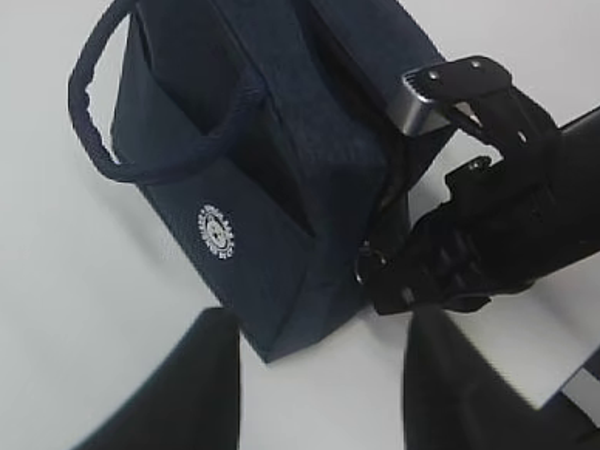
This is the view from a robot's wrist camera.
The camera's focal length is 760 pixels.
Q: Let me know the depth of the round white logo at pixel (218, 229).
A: It's roughly 17.4 inches from the lens.
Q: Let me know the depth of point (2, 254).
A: It's roughly 20.6 inches from the lens.
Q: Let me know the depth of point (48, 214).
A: It's roughly 21.4 inches from the lens.
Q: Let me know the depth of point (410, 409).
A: It's roughly 4.4 inches from the lens.
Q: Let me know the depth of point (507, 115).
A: It's roughly 14.0 inches from the lens.
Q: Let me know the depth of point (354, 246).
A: It's roughly 15.9 inches from the lens.
